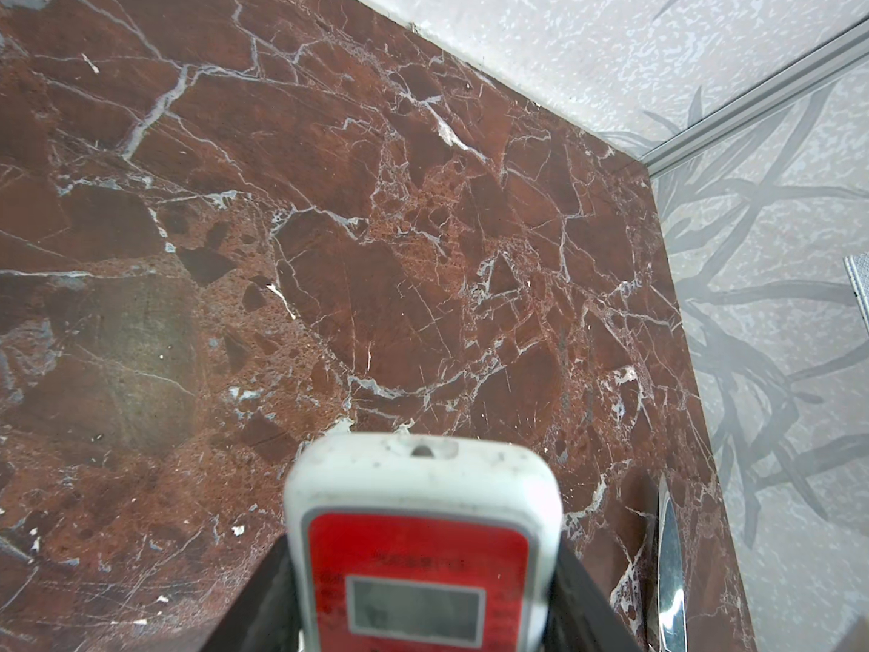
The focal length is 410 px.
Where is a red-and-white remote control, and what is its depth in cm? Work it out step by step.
Position in the image: (423, 522)
Edges: (293, 563), (554, 563)
Apparent size = 554 − 293 = 261 px
True size ≈ 5.0 cm
Distance = focal length × true size ÷ apparent size = 410 × 5.0 ÷ 261 = 7.9 cm
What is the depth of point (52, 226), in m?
0.215
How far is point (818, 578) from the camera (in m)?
0.521
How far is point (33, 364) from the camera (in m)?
0.198
